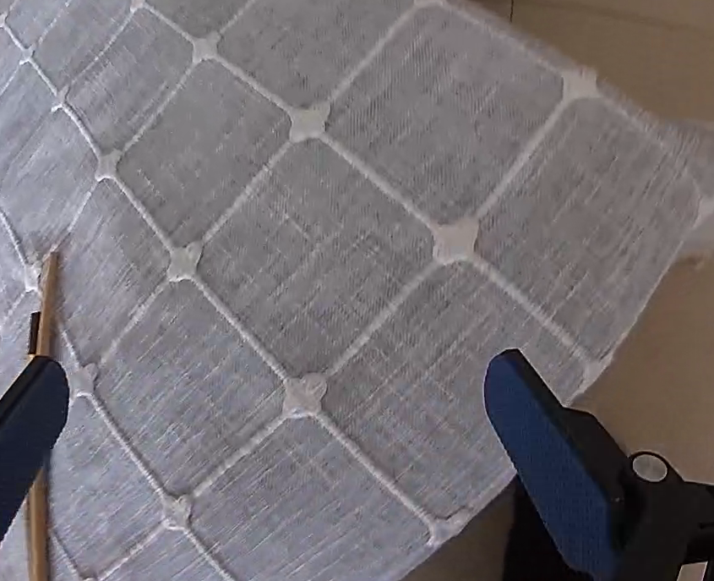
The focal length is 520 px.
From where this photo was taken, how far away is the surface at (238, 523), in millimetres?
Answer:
175 millimetres
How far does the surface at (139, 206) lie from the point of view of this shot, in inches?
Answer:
8.2 inches
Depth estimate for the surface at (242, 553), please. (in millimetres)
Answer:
173 millimetres
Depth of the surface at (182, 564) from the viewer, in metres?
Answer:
0.178 metres
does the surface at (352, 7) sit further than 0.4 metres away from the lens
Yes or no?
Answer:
No
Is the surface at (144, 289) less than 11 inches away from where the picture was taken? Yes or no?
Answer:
Yes
